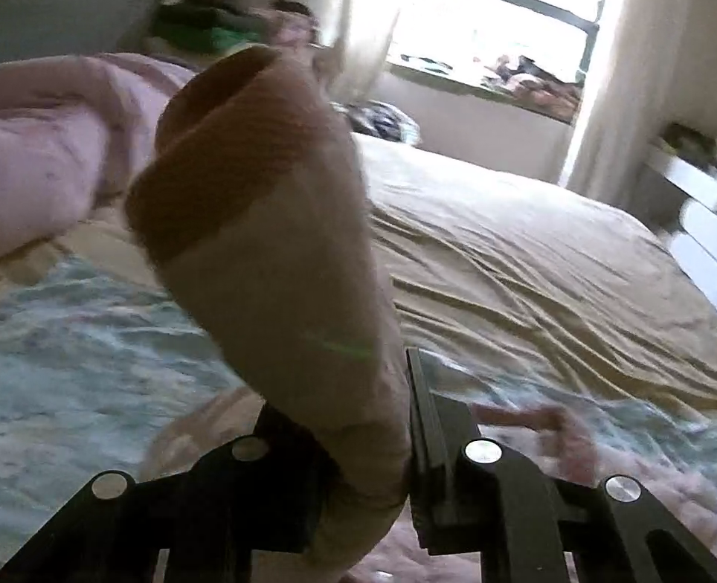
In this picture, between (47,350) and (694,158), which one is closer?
(47,350)

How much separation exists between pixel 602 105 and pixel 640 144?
1.271 feet

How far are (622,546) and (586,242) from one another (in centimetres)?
129.6

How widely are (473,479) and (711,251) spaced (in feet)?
7.656

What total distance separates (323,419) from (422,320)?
0.663m

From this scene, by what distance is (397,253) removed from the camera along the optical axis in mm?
897

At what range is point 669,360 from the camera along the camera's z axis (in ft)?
2.414

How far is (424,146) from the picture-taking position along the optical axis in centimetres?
268.1

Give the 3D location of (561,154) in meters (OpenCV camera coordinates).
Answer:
(1.299, -0.856, 2.621)

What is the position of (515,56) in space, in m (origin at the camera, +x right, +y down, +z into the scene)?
(1.022, -1.508, 2.570)

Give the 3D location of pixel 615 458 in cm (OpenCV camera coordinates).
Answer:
(32.0, 21.7, 48.5)

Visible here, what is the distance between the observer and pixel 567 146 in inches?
101.73

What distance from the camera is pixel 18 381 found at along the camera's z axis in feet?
1.417

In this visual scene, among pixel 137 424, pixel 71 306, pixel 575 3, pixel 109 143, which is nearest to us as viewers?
pixel 137 424

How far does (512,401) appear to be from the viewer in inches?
23.46

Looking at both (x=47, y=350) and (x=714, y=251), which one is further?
(x=714, y=251)

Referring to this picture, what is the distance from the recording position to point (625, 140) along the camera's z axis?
7.771 feet

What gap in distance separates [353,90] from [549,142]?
126.5cm

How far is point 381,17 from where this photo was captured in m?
2.211

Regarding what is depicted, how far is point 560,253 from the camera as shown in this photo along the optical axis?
107.1cm

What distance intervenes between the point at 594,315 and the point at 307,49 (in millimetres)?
1984

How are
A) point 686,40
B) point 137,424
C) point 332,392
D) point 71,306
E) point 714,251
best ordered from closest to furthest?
point 332,392 → point 137,424 → point 71,306 → point 714,251 → point 686,40

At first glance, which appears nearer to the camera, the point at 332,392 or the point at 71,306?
the point at 332,392
